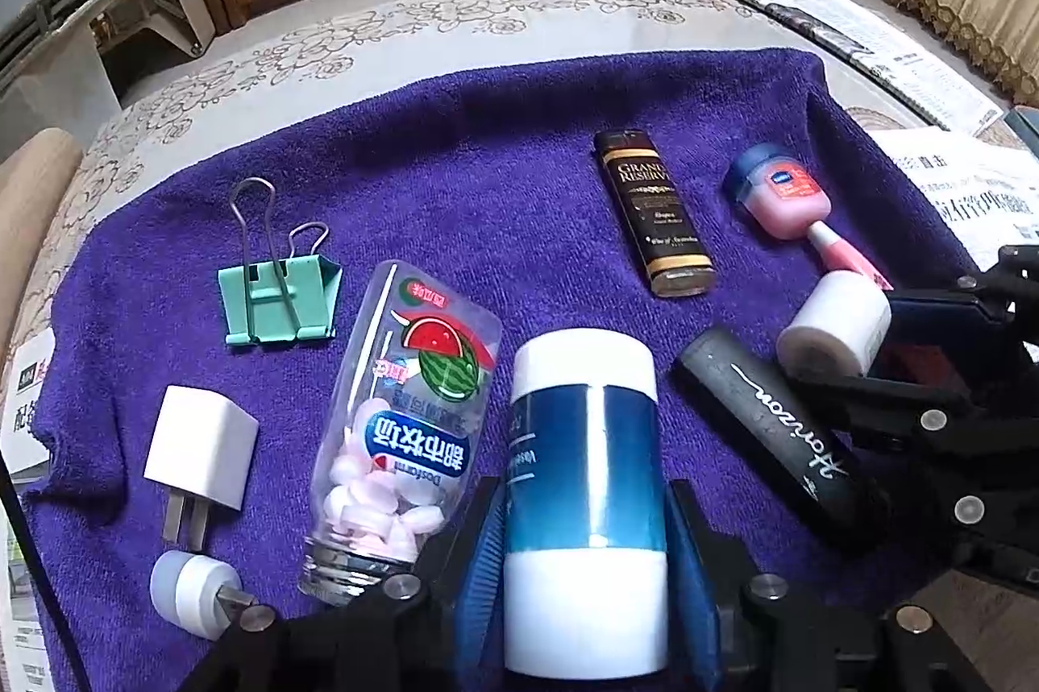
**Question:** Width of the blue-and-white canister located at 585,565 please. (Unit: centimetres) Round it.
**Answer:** Approximately 3 cm

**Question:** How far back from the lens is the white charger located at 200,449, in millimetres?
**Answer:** Approximately 99 mm

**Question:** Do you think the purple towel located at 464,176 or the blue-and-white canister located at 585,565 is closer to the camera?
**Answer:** The blue-and-white canister

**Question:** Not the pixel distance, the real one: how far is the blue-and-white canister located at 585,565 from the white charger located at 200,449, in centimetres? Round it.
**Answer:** Approximately 10 cm

